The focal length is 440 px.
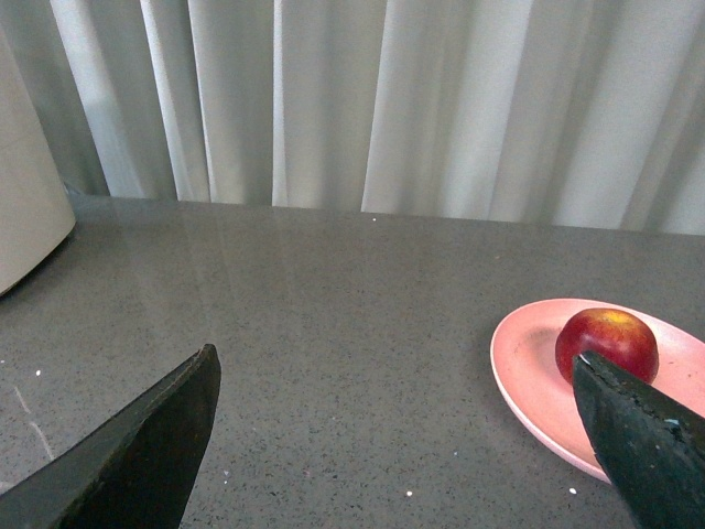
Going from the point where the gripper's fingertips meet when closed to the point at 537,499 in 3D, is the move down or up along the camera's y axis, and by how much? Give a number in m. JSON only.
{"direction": "down", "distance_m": 0.146}

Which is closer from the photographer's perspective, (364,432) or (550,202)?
(364,432)

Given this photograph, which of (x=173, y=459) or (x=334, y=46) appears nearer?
(x=173, y=459)

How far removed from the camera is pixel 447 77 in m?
0.631

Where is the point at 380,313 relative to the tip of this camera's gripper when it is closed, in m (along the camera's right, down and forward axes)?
(0.024, 0.028, 0.409)

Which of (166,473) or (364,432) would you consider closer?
(166,473)

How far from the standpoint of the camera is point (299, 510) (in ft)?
1.023

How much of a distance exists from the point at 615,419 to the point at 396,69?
0.607 metres

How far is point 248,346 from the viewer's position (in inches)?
18.20

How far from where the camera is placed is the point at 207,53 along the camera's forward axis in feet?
2.015

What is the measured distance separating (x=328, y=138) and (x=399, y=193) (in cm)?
14.5

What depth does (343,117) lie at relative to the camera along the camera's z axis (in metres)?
0.681

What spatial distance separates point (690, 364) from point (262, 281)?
47.5cm

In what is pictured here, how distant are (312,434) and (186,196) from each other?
0.560 m

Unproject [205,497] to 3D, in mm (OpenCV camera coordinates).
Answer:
(-107, 166, 320)

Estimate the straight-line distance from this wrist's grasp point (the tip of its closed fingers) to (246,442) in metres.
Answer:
0.301

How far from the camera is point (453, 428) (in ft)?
1.223

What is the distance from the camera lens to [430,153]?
2.272 feet

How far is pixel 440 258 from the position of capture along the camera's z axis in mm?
620

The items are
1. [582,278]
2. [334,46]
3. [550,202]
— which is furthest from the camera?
[550,202]

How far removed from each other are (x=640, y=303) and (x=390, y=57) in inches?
17.65

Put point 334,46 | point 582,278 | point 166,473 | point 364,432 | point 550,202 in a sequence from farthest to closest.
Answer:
point 550,202 → point 334,46 → point 582,278 → point 364,432 → point 166,473

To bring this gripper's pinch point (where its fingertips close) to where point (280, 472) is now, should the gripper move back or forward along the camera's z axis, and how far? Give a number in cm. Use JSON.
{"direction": "forward", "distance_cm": 23.6}

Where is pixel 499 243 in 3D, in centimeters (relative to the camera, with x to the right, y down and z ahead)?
(22.3, -4.3, 66.4)

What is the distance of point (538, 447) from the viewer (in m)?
0.355

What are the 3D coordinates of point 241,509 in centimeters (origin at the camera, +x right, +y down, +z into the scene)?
(-7.9, 17.0, 31.2)

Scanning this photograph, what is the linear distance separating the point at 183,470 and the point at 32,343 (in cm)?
49.6
